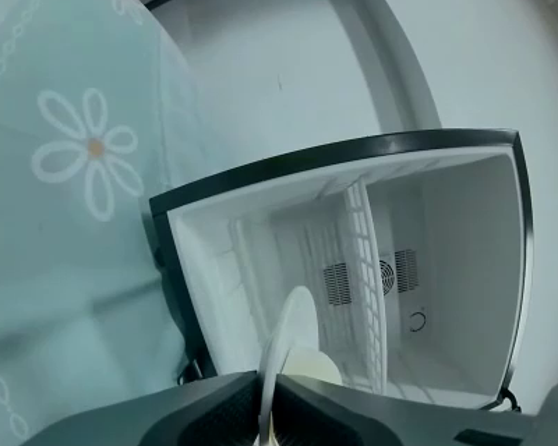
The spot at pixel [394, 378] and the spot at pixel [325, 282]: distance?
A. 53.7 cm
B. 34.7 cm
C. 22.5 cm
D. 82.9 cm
C
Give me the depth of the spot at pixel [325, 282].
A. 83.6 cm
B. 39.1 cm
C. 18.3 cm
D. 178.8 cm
B
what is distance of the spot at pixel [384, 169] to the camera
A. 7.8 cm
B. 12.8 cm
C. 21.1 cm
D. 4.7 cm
C
